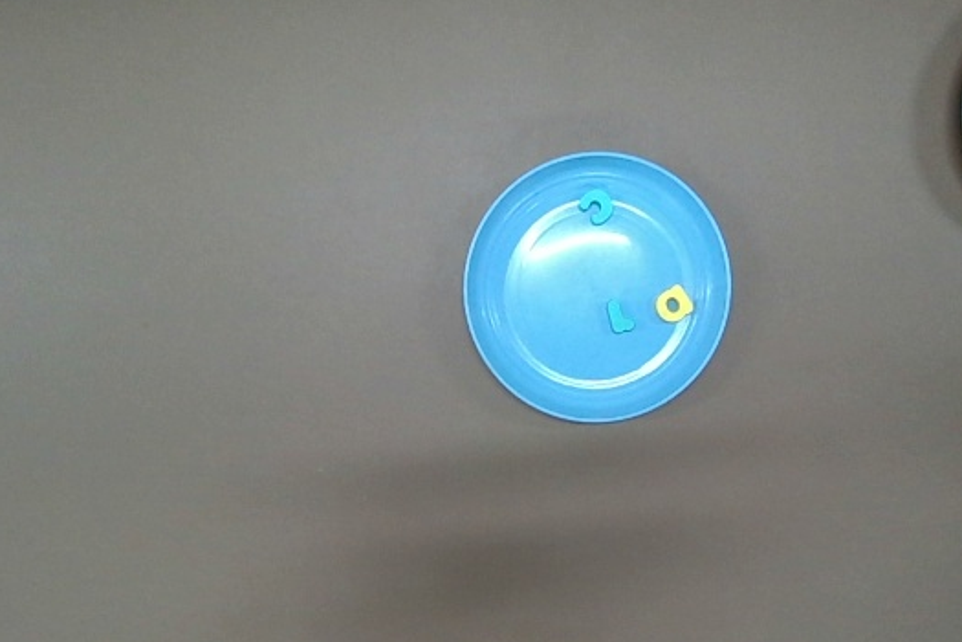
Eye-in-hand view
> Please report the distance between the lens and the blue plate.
0.541 metres.
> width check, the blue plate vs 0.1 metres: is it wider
Yes.
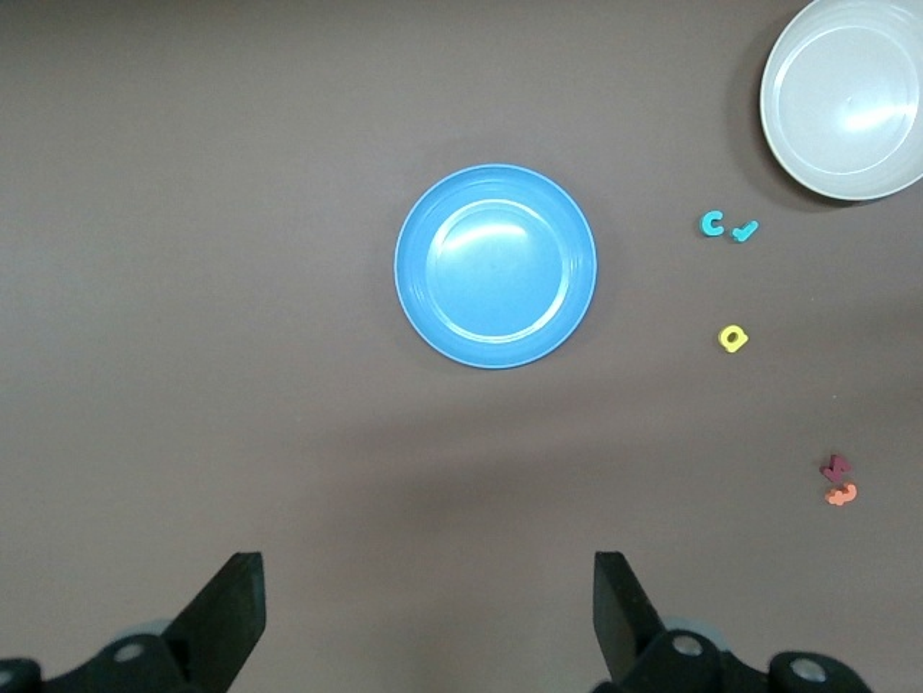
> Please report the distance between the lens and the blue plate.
0.563 metres.
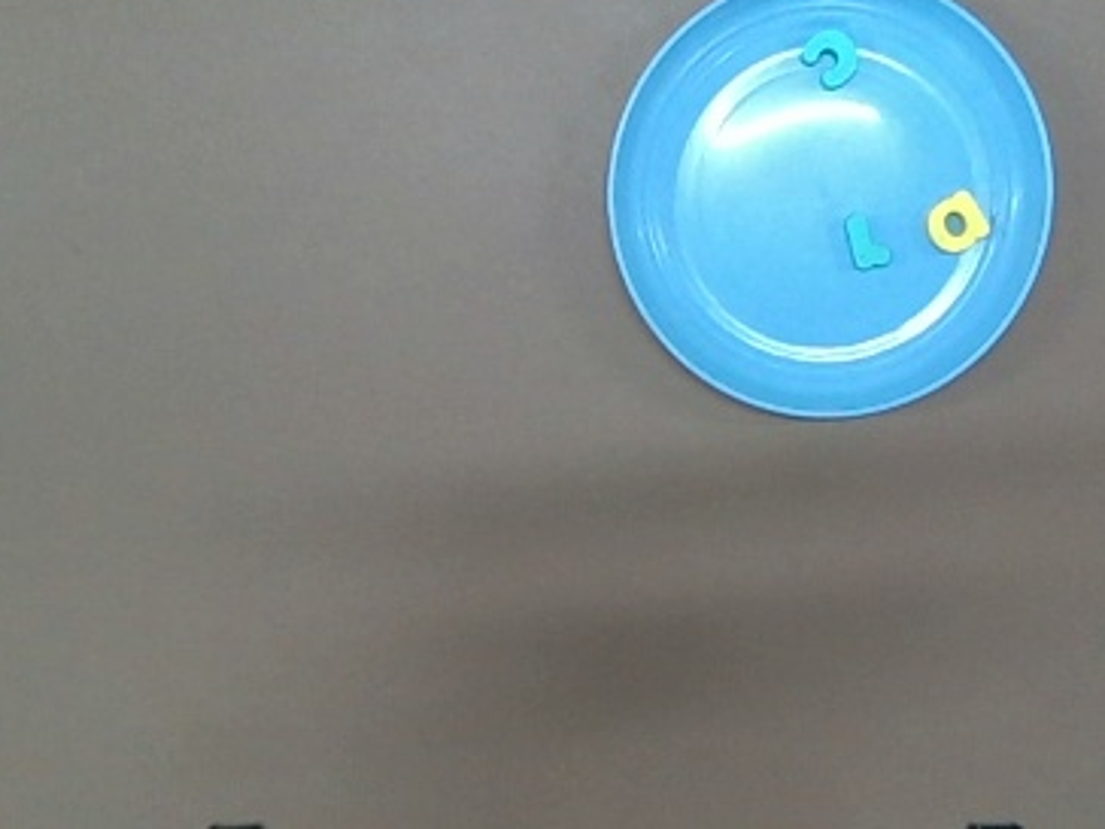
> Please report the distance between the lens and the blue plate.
0.537 metres.
